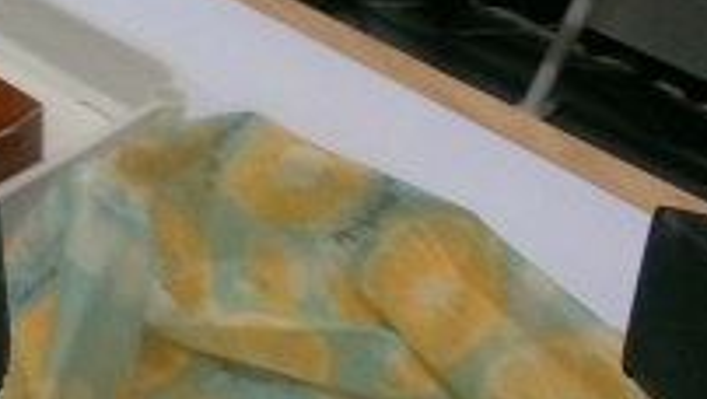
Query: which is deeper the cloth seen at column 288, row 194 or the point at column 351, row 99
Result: My answer is the point at column 351, row 99.
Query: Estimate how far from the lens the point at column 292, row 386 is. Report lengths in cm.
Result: The camera is 26.1 cm from the point at column 292, row 386.
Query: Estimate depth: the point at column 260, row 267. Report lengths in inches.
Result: That's 10.5 in.
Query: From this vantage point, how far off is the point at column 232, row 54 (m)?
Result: 0.444 m, roughly.
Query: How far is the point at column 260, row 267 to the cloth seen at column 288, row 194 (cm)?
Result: approx 2.9 cm
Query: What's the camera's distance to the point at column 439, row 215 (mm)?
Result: About 253 mm from the camera.
